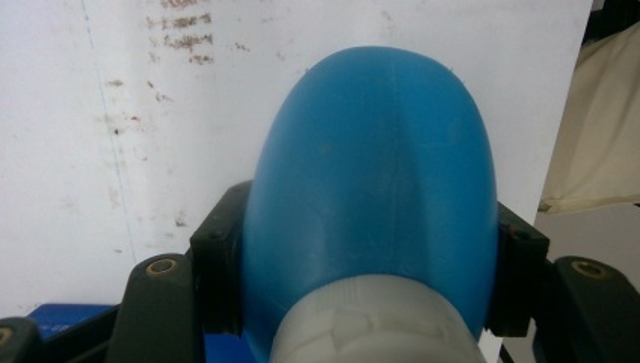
**Question:** What's the distance from my viewpoint to the surface at (523, 176)? Round it. Don't use digits.
**Answer:** twenty-three centimetres

**Question:** How far is the surface at (314, 47) from where the picture was taken? Round it. Don't use digits.
**Answer:** twenty centimetres

**Question:** I want to know how far the surface at (523, 176) is from the surface at (59, 245). Round it. Don't use digits.
**Answer:** thirty-five centimetres

